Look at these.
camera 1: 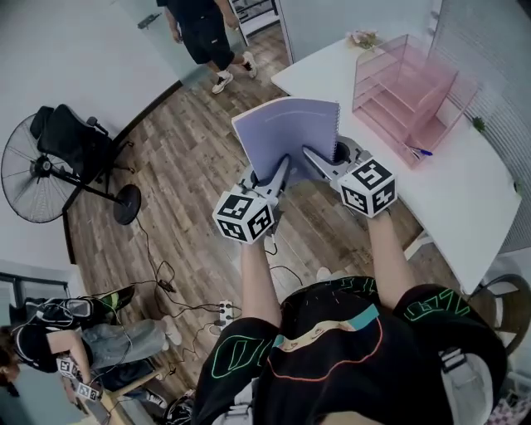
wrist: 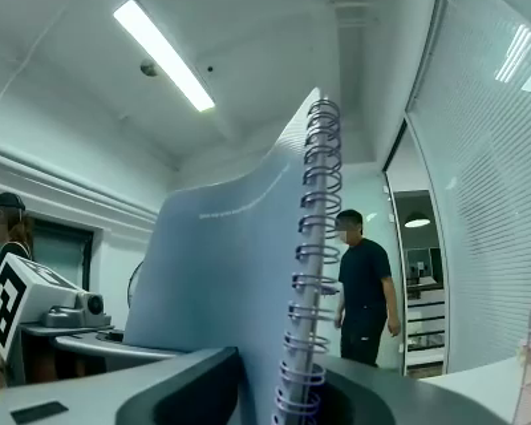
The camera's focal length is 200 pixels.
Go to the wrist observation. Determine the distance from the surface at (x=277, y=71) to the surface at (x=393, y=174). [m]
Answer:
1.73m
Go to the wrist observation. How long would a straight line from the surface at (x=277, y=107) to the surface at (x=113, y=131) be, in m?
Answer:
2.09m
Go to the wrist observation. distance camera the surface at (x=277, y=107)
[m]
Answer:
2.58m
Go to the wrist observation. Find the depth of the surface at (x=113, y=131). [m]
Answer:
2.12m
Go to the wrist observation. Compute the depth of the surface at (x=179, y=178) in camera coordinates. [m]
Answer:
3.12m
